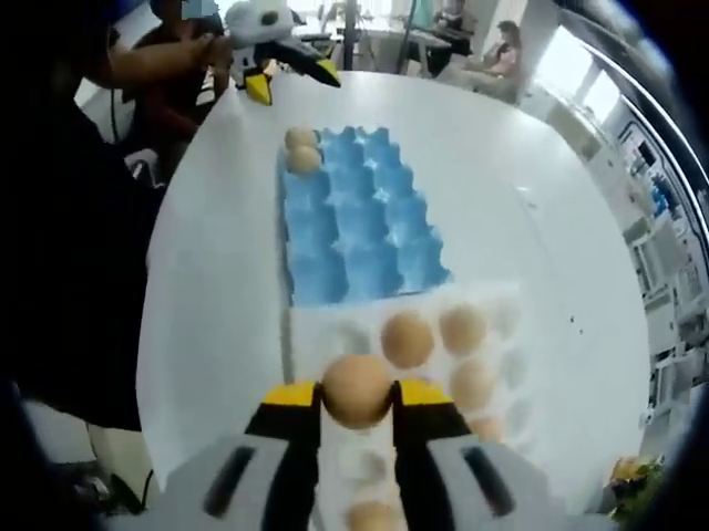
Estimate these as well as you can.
What's the depth of the surface at (451, 274) in this frame? No need to be exact.

about 20cm

For this image, determine the depth of the surface at (203, 209). No need to be exact.

about 24cm

Guess how far the surface at (424, 357) is from the lens. No need to be exact.

about 17cm

Out of the surface at (367, 148) and the surface at (438, 428), which is closer in?

the surface at (438, 428)

How far does the surface at (453, 185) lie from the point of view of this shot? No need to be exact.

about 29cm

